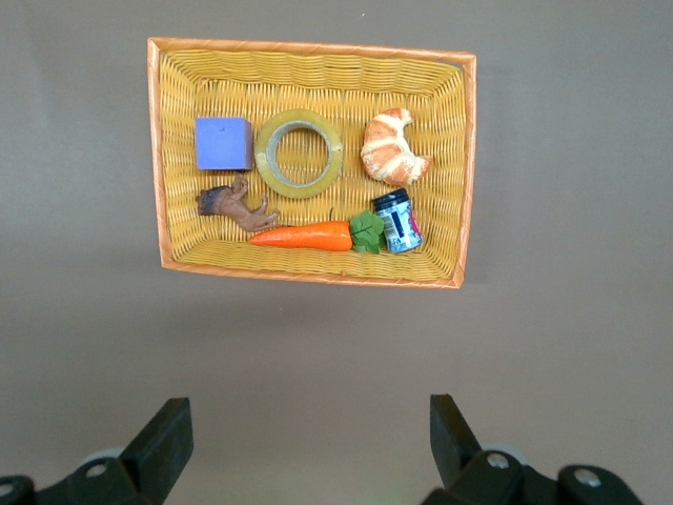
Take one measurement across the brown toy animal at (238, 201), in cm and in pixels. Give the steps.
Real span ≈ 5.5 cm
Edges: (233, 219), (246, 180)
Span in pixels = √((246 - 233)² + (219 - 180)²) = 41 px
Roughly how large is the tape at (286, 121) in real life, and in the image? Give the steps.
Real span ≈ 11.0 cm
Edges: (298, 109), (298, 198)
Span in pixels = 198 - 109 = 89 px
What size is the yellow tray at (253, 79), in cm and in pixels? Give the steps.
Real span ≈ 39.1 cm
Edges: (154, 155), (473, 170)
Span in pixels = √((473 - 154)² + (170 - 155)²) = 319 px
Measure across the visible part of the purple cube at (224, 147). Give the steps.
Real span ≈ 6.3 cm
Edges: (224, 117), (224, 169)
Span in pixels = 169 - 117 = 52 px
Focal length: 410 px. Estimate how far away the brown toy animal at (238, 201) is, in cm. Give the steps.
Depth = focal length × real span / span in pixels = 410 × 5.5 / 41 = 55.0 cm
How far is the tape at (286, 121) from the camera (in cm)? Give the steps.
Depth = focal length × real span / span in pixels = 410 × 11.0 / 89 = 50.7 cm
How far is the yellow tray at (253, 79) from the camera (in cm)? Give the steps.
Depth = focal length × real span / span in pixels = 410 × 39.1 / 319 = 50.3 cm
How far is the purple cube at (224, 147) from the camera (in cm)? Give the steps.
Depth = focal length × real span / span in pixels = 410 × 6.3 / 52 = 49.7 cm
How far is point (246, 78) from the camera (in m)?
0.528
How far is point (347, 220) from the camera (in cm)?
56.7
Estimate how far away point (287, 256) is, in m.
0.548
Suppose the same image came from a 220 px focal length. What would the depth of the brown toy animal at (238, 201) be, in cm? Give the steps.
Depth = focal length × real span / span in pixels = 220 × 5.5 / 41 = 29.5 cm
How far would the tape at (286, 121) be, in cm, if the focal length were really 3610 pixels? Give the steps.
Depth = focal length × real span / span in pixels = 3610 × 11.0 / 89 = 446.2 cm
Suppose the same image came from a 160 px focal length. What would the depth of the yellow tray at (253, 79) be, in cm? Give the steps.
Depth = focal length × real span / span in pixels = 160 × 39.1 / 319 = 19.6 cm
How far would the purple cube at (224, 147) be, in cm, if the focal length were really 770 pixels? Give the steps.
Depth = focal length × real span / span in pixels = 770 × 6.3 / 52 = 93.3 cm
